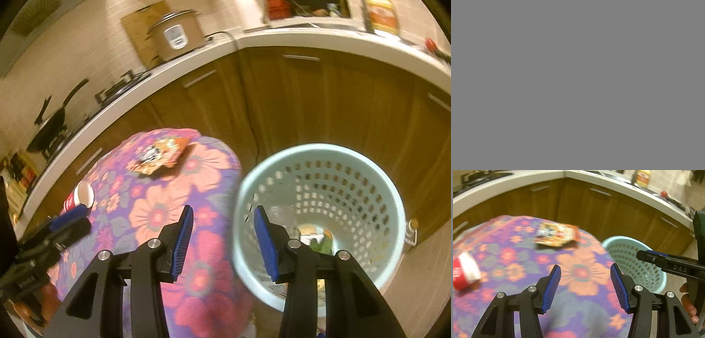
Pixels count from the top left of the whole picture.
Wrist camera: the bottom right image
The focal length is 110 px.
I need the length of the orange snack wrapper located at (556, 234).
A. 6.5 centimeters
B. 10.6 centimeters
B
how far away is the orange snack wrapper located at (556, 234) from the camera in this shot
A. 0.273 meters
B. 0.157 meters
A
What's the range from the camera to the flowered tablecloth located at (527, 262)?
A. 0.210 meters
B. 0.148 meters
A
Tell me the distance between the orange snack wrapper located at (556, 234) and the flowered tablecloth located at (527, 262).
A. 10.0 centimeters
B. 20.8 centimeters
A
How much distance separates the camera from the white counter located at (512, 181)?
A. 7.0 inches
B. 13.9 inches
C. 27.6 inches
B
